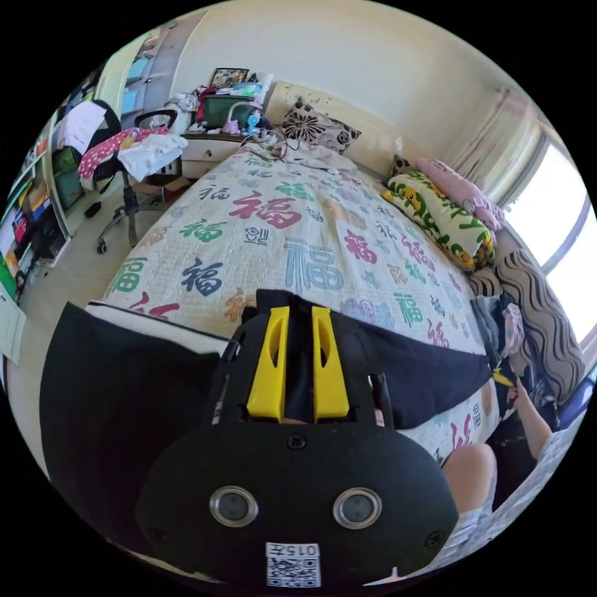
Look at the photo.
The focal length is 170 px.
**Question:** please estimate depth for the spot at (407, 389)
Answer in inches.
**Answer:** 12.2 inches

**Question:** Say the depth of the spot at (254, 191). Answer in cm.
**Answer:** 57.7 centimetres

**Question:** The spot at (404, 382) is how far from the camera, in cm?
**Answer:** 31.8 centimetres

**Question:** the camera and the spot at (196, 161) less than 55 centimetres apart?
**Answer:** no

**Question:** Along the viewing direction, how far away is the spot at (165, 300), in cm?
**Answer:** 27.2 centimetres

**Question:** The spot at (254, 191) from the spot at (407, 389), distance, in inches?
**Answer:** 31.0 inches

